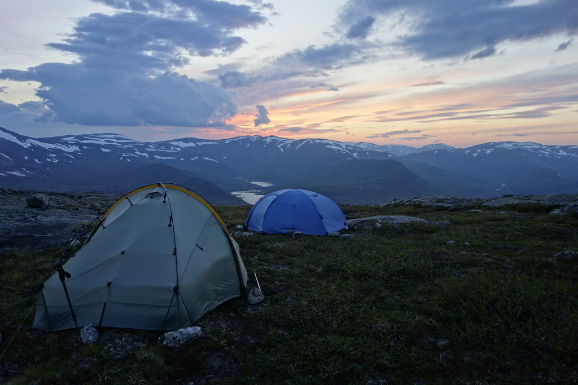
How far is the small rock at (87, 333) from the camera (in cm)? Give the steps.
Opposite edges: (86, 325), (92, 343)
True size ~ 12.4 cm
Apparent size = sqrt((92 - 86)**2 + (343 - 325)**2) = 19 px
Focal length ~ 450 px
Depth = focal length * true size / apparent size = 450 * 12.4 / 19 = 293.7 cm
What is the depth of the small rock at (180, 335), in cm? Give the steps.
Opposite edges: (159, 341), (202, 331)
True size ~ 29.2 cm
Apparent size = sqrt((202 - 159)**2 + (341 - 331)**2) = 44 px
Depth = focal length * true size / apparent size = 450 * 29.2 / 44 = 298.6 cm
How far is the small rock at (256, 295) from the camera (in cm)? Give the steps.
Opposite edges: (255, 287), (255, 304)
True size ~ 15.8 cm
Apparent size = 304 - 287 = 17 px
Depth = focal length * true size / apparent size = 450 * 15.8 / 17 = 418.2 cm
